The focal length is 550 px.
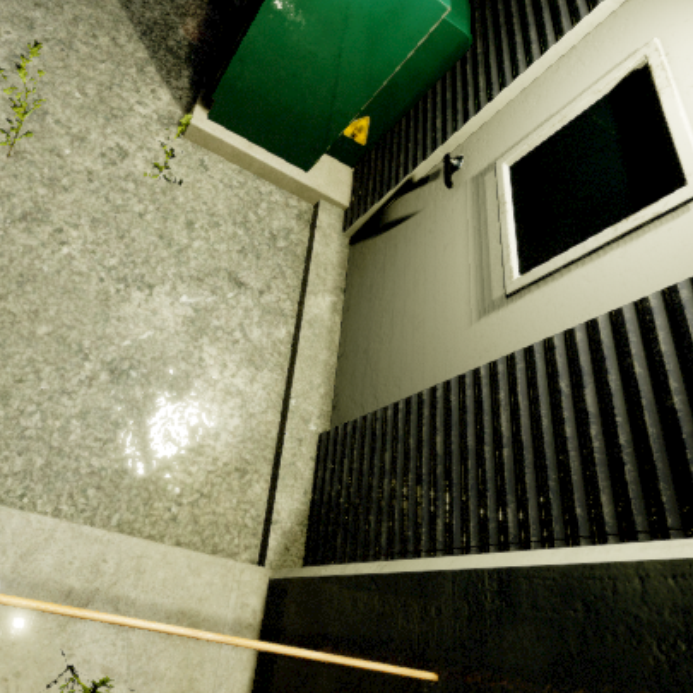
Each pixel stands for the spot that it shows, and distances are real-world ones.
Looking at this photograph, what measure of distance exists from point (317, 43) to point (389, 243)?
122 centimetres

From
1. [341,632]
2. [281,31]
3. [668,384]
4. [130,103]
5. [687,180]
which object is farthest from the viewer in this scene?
[130,103]

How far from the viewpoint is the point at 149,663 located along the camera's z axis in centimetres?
223

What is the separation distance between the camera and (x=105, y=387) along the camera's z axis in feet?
8.63

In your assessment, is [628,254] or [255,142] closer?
[628,254]

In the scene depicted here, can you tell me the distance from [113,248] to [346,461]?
1.72 meters

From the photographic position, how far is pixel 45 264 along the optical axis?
105 inches

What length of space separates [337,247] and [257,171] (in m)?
0.77

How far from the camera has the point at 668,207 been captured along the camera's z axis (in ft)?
6.31

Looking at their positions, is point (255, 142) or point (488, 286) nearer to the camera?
point (488, 286)

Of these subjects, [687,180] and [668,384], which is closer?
[668,384]

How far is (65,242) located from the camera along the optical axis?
2763 mm

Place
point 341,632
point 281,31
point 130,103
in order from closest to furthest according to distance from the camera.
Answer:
point 341,632, point 281,31, point 130,103

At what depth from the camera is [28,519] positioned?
2.13 meters

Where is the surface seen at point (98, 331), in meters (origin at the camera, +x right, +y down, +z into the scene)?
(-1.30, -0.08, 2.71)

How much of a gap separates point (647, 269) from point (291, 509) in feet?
6.43

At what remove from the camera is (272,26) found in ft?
9.57

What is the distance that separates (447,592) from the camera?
1.76 metres

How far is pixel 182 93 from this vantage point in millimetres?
3632

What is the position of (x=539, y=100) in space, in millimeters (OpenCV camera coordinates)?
(908, -1189, 2706)

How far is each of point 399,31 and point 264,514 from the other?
8.81 feet

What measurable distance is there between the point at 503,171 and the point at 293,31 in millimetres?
1400

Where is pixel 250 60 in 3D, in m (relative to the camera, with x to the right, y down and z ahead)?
(-0.57, -1.69, 3.10)
